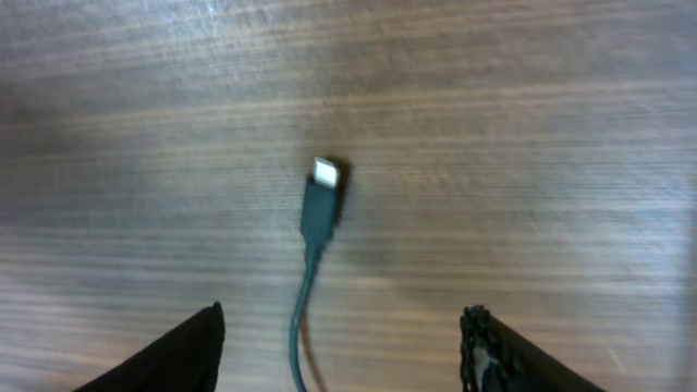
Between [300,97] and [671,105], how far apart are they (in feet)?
0.315

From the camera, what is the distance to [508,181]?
0.345ft

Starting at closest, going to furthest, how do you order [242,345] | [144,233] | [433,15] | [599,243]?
[433,15], [599,243], [144,233], [242,345]

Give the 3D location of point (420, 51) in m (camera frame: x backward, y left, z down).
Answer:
(-0.091, -0.020, -0.037)

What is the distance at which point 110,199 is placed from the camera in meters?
0.136

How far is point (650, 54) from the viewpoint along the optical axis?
0.083 m

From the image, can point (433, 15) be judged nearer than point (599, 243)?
Yes

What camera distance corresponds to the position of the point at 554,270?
118 mm

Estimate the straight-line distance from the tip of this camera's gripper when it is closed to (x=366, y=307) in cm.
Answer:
5.0

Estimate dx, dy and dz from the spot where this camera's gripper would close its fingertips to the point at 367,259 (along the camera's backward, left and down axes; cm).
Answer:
(-3.5, -0.8, -1.1)

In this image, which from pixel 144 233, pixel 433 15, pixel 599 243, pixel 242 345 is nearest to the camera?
pixel 433 15

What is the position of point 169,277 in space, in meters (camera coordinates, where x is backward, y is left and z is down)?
(-0.154, 0.077, 0.036)

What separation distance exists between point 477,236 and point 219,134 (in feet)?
0.298

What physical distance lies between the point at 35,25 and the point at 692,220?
20.2cm

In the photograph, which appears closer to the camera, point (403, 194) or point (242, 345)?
point (403, 194)

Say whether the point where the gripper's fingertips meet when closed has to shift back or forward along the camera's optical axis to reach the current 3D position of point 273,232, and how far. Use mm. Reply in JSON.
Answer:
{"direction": "forward", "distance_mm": 36}

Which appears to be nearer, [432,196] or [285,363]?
[432,196]

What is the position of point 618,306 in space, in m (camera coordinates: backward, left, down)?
(-0.121, -0.095, 0.039)

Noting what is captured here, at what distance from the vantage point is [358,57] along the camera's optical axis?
9.4 centimetres

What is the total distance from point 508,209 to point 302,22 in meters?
0.081

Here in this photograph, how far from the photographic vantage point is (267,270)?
142 millimetres

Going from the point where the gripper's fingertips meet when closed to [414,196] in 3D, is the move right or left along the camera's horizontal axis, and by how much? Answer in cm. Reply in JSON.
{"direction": "right", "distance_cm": 2.2}

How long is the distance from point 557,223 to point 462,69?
0.189 feet

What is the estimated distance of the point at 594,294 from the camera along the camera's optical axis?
121mm

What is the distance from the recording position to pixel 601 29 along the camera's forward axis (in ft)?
0.269

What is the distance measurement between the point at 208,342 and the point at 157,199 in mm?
70

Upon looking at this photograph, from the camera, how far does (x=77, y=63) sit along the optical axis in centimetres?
10.9
